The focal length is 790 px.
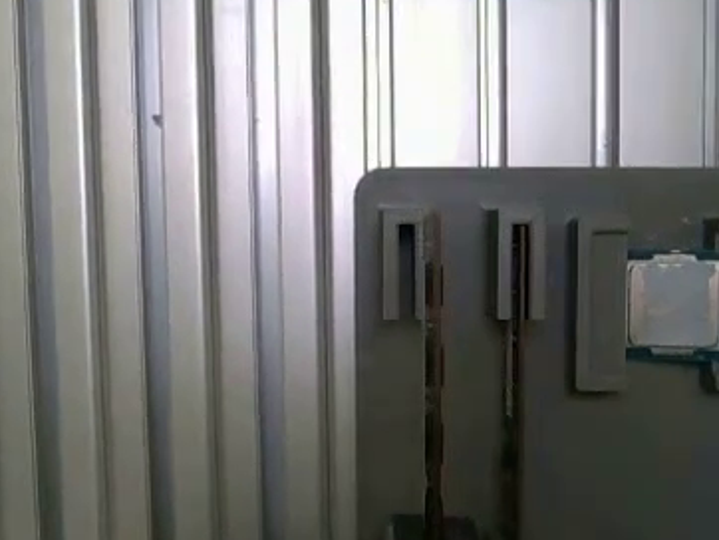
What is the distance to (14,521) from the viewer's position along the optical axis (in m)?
0.277

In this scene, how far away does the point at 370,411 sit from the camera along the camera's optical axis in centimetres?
26.6

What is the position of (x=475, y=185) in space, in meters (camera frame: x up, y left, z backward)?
(0.028, -0.039, -0.264)

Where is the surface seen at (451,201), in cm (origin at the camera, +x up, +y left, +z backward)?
(2.3, -3.1, -26.3)

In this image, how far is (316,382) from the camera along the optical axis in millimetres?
274

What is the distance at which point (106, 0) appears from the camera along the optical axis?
271 millimetres

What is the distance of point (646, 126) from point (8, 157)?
220 millimetres

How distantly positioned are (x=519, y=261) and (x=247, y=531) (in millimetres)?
135

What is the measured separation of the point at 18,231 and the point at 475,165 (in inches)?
6.28

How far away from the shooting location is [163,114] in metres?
0.272

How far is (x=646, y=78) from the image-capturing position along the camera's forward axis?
270 millimetres

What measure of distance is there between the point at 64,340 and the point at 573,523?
0.617ft

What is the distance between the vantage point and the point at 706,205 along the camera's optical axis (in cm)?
26.3

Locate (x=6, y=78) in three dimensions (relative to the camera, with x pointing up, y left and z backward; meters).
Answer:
(0.066, 0.121, -0.272)

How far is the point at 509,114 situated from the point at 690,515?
0.501 feet

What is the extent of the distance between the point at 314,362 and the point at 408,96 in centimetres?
9.7

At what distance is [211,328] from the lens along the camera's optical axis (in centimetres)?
27.5

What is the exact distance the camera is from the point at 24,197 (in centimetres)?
27.4
